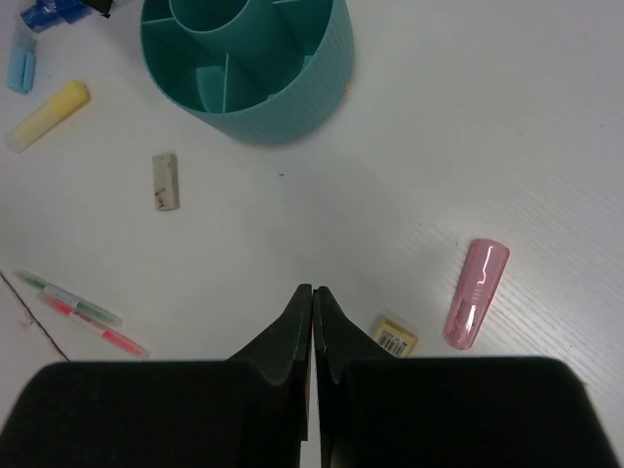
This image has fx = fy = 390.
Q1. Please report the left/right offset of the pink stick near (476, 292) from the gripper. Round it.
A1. Just about 12 centimetres to the right.

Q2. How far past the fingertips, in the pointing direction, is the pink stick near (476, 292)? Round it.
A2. I'd say 7 centimetres.

